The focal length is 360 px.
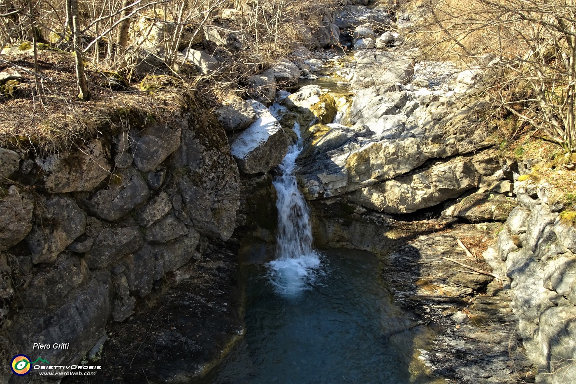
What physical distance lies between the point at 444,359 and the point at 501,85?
6.36 metres

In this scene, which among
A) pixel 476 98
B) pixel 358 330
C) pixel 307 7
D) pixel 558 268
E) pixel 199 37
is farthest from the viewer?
pixel 307 7

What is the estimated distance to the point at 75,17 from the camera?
18.4 feet

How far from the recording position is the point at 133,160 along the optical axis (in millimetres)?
6047

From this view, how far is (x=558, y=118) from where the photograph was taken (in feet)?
25.1

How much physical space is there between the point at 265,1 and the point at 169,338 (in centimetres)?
1151

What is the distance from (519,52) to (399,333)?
675cm

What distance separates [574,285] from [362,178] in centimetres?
497

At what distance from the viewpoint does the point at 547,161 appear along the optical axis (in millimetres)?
7441

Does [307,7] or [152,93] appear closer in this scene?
[152,93]

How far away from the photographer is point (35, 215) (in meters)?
4.80

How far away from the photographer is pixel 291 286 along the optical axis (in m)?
7.99

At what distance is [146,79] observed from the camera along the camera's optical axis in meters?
7.20

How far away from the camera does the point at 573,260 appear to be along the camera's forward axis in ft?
18.4

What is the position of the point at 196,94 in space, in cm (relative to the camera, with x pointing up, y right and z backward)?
(205, -190, -752)

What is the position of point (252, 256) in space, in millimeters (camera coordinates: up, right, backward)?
(-1553, -846, -8656)

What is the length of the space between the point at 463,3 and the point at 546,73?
4.69 m

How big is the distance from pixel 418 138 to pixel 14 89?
848 cm

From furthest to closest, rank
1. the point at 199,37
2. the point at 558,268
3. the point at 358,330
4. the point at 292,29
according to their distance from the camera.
the point at 292,29
the point at 199,37
the point at 358,330
the point at 558,268

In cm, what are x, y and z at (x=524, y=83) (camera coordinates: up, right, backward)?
(251, 549, -835)

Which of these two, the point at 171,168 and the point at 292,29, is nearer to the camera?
the point at 171,168

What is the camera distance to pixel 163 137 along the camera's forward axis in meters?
6.32

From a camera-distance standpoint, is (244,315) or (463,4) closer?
(244,315)
